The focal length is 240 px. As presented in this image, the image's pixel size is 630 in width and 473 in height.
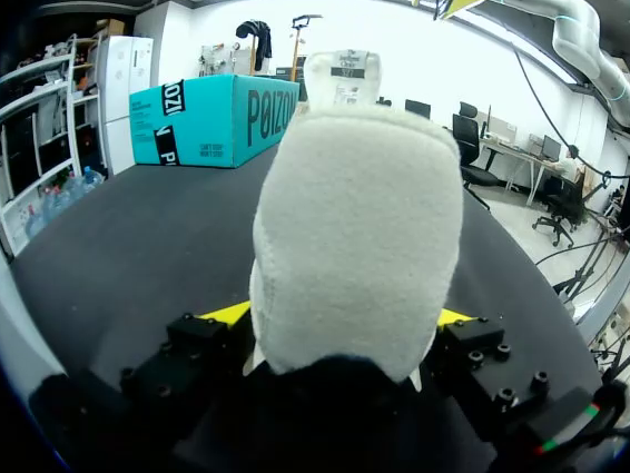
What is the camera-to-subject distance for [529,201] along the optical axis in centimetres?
234.1

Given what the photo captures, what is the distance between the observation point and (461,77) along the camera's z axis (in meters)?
2.161

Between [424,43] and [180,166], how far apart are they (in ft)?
11.026

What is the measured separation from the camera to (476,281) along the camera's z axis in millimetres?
171

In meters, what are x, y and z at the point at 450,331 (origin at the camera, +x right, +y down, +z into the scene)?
(0.045, 0.033, 0.066)

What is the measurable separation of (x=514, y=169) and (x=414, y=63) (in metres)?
2.281

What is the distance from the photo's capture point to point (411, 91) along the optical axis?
2.420 m

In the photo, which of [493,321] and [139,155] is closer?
[493,321]

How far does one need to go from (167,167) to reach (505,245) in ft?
1.844

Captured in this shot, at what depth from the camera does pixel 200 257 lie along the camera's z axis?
0.182 m

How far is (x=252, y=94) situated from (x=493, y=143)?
10.616 feet

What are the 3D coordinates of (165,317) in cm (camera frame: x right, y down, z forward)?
(-10.1, 5.6, 12.8)

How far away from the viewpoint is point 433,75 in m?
2.246

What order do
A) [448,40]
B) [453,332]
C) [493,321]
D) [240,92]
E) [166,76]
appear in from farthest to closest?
1. [166,76]
2. [448,40]
3. [240,92]
4. [493,321]
5. [453,332]

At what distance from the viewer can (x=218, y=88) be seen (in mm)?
288

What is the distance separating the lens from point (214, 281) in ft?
0.533

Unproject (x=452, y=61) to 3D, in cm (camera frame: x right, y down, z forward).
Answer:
(180.8, -234.1, 207.9)

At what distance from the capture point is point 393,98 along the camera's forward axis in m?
2.507

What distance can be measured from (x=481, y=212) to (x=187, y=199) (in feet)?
1.390

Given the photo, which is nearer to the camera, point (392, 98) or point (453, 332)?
point (453, 332)

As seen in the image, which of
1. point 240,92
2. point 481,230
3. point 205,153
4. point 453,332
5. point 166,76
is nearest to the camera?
point 453,332

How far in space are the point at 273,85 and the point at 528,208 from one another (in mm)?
3639

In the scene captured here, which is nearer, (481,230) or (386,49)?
(481,230)
